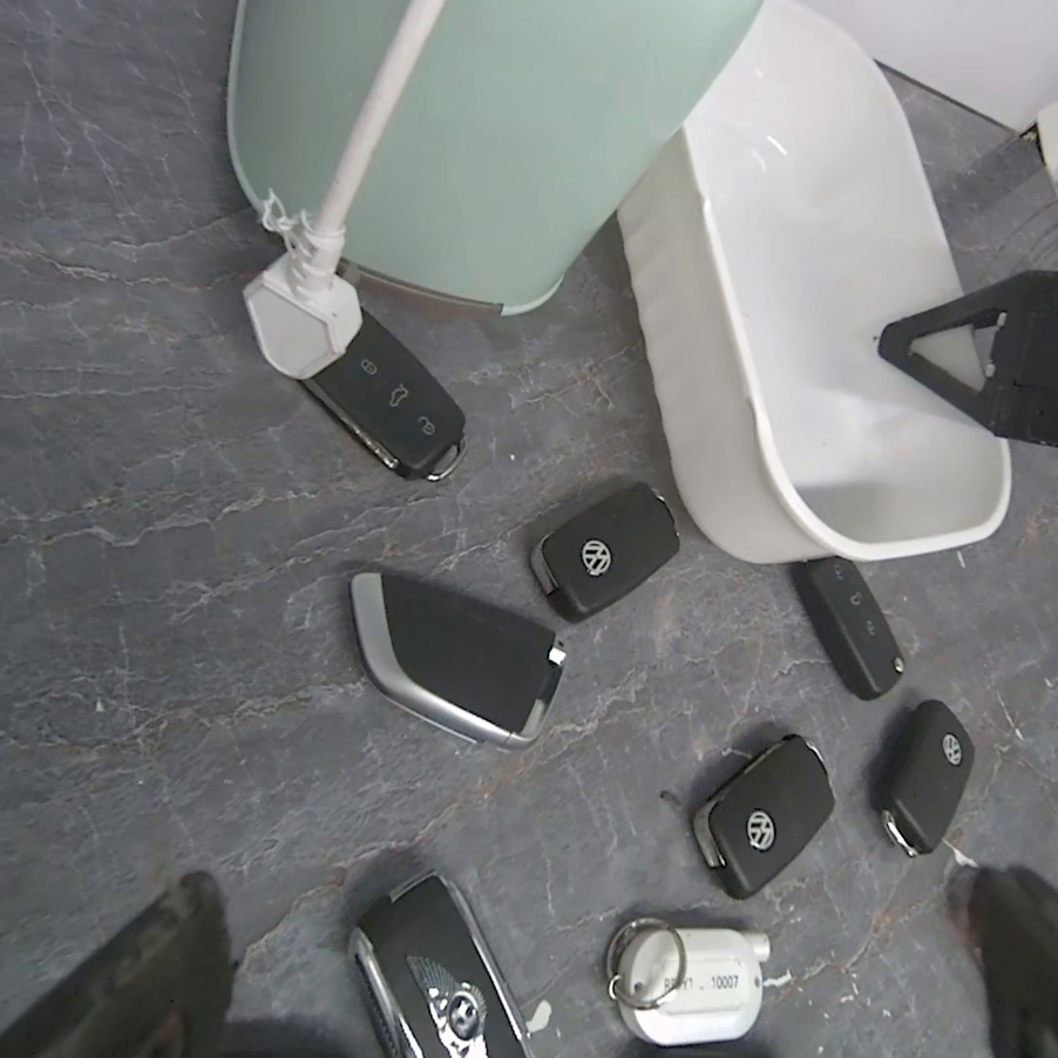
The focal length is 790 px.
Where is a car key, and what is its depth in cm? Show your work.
Pixel: (377, 384)
Endpoints: (361, 443), (428, 371)
Size in the image = √((428 − 361)² + (443 − 371)²) = 98 px
Physical size ≈ 3.4 cm
Distance from the camera = focal length × physical size / size in the image = 790 × 3.4 / 98 = 27.4 cm
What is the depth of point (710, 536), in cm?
33.2
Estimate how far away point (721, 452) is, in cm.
30.1
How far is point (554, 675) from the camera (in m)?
0.271
